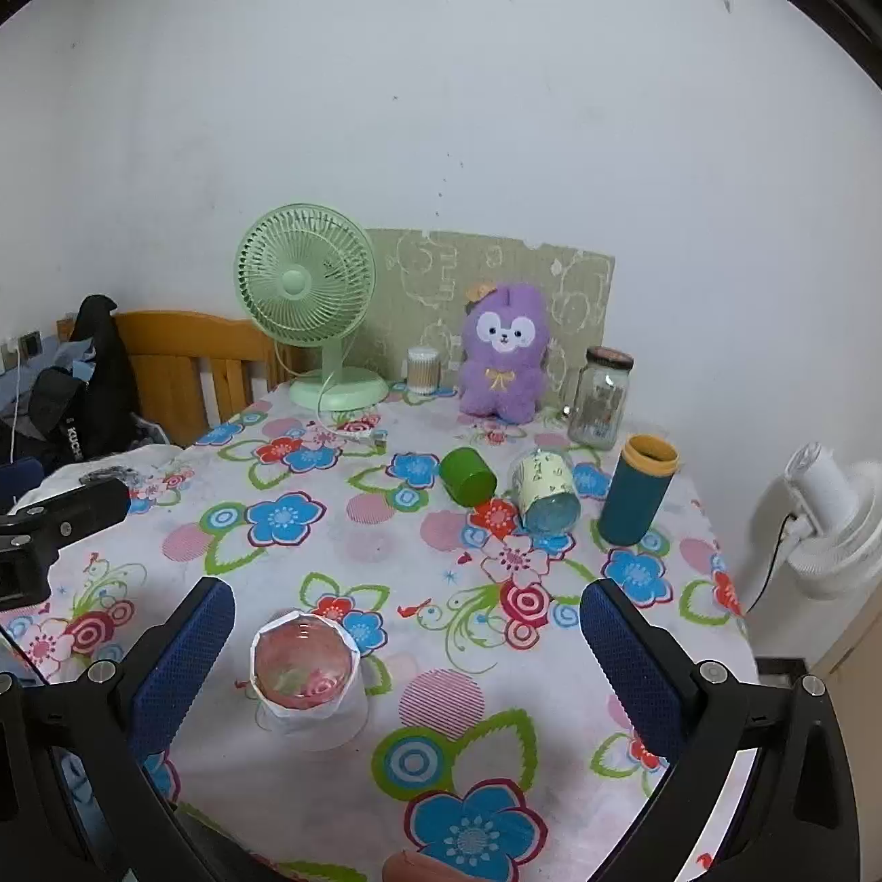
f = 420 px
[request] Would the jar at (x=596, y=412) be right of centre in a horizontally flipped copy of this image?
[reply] no
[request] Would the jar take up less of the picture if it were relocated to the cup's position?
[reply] no
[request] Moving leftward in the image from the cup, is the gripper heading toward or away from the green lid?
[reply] toward
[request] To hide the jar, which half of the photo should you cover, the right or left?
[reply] right
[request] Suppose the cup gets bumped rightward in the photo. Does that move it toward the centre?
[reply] no
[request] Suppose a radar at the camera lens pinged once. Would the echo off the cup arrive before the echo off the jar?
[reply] yes
